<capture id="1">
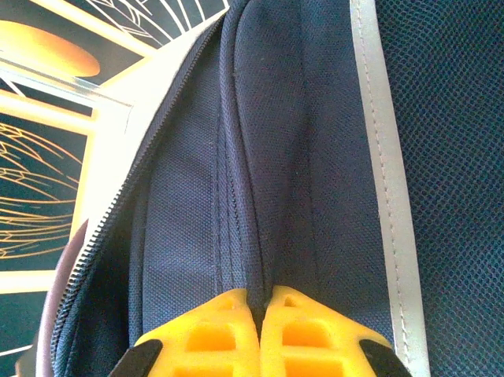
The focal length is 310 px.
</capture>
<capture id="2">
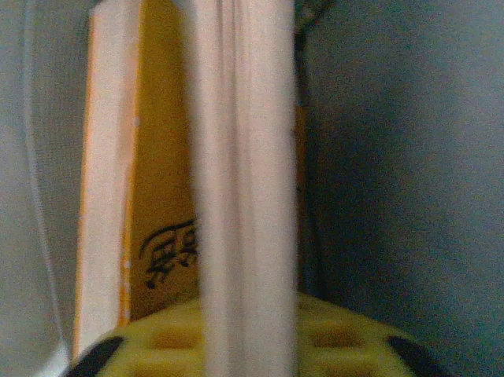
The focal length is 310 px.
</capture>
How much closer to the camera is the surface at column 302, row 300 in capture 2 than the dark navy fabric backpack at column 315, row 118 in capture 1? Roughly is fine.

4 centimeters

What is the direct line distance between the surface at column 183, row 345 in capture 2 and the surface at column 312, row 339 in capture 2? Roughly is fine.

3 centimeters

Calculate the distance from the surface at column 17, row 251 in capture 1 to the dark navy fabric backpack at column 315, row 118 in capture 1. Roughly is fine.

71 centimeters

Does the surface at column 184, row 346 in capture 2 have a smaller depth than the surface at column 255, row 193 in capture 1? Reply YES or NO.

YES

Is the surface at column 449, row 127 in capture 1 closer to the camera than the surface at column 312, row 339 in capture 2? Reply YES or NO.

NO

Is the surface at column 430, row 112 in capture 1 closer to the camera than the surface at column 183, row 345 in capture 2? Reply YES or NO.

NO

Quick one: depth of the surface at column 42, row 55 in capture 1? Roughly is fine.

57 centimeters

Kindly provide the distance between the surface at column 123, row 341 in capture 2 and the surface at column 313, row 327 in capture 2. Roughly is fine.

4 centimeters

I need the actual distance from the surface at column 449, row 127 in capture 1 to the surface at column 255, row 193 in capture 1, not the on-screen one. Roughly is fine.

7 centimeters

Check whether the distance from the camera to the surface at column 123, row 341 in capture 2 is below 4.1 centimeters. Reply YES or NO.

NO

